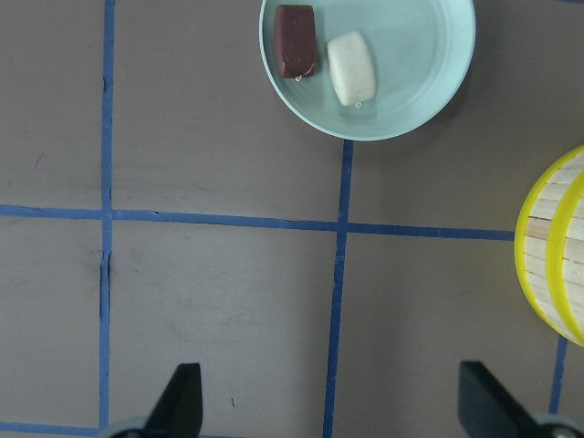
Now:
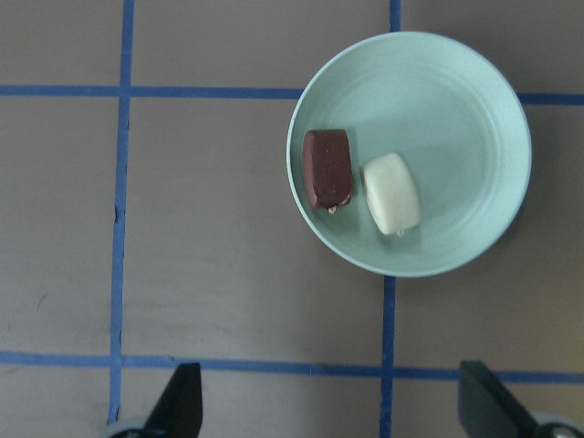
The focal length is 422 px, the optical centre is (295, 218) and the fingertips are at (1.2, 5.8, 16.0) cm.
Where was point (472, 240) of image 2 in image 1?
[420, 112]
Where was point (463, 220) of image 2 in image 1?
[413, 97]
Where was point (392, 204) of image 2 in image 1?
[350, 73]
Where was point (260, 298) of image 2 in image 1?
[234, 162]
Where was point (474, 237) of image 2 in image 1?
[422, 110]
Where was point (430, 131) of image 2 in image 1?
[389, 14]
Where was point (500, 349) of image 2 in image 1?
[439, 209]
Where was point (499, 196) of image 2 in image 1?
[446, 76]
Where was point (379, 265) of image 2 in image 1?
[338, 132]
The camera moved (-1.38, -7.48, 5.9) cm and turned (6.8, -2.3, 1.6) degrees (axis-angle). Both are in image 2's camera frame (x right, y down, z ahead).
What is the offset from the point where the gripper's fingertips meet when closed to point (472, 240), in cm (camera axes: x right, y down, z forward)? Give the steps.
Match in image 1: (420, 112)
Lens distortion: small
With the camera's turn undone = (420, 112) rotated by (-6.8, 2.3, -1.6) degrees = (433, 159)
Shift in y = 159 − 240 = -81 px
Pixels from centre = 159 − 218 = -59 px
Depth = (focal length × move down − pixels from centre × move ahead) ÷ shift = (422 × (-7.48) − (-59) × 5.9) ÷ (-81) = (-3156.56 − (-348.1)) ÷ (-81) = -2808.46 ÷ (-81) = 34.7 cm
Right of the camera = (x − centre x) × depth ÷ focal length = (472 − 295) × 34.7 ÷ 422 = 14.6 cm
Down from the camera = (y − centre y) × depth ÷ focal length = (240 − 218) × 34.7 ÷ 422 = 1.8 cm
From the fingertips = (right, down, depth) − fingertips = (14.6, 1.8, 34.7) − (1.2, 5.8, 16.0) = (13.4, -4.0, 18.7) cm
If I closed now, would that point be between the fingertips? no
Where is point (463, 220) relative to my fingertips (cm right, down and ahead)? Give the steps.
Match in image 1: (413, 97)
Lens distortion: small
With the camera's turn undone = (413, 97) rotated by (-6.8, 2.3, -1.6) degrees = (425, 145)
Shift in y = 145 − 220 = -75 px
Pixels from centre = 145 − 218 = -73 px
Depth = (focal length × move down − pixels from centre × move ahead) ÷ shift = (422 × (-7.48) − (-73) × 5.9) ÷ (-75) = (-3156.56 − (-430.7)) ÷ (-75) = -2725.86 ÷ (-75) = 36.3 cm
Right of the camera = (x − centre x) × depth ÷ focal length = (463 − 295) × 36.3 ÷ 422 = 14.5 cm
Down from the camera = (y − centre y) × depth ÷ focal length = (220 − 218) × 36.3 ÷ 422 = 0.2 cm
From the fingertips = (right, down, depth) − fingertips = (14.5, 0.2, 36.3) − (1.2, 5.8, 16.0) = (13.3, -5.6, 20.3) cm
If I closed now, would that point be between the fingertips? no
